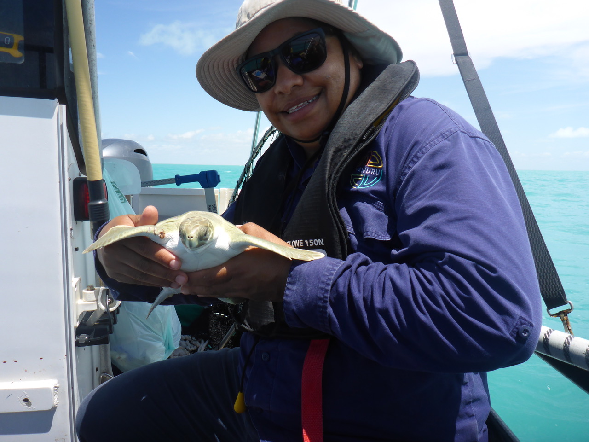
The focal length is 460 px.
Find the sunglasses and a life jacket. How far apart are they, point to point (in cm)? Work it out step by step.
Sunglasses: pixel (291, 56), depth: about 73.9 cm
Life jacket: pixel (318, 189), depth: about 64.5 cm
Offset across the image: about 22.4 cm
Depth offset = 73.9 - 64.5 = 9.4 cm
Distance = sqrt(offset across the image^2 + depth offset^2) = sqrt(22.4^2 + 9.4^2) = 24.3 cm
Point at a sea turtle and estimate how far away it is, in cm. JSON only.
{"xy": [199, 243], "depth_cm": 61.7}
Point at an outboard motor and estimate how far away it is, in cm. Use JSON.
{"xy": [129, 155], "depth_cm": 217.9}
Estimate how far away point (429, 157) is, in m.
0.564
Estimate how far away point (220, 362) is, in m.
0.876
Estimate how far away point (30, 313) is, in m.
0.687
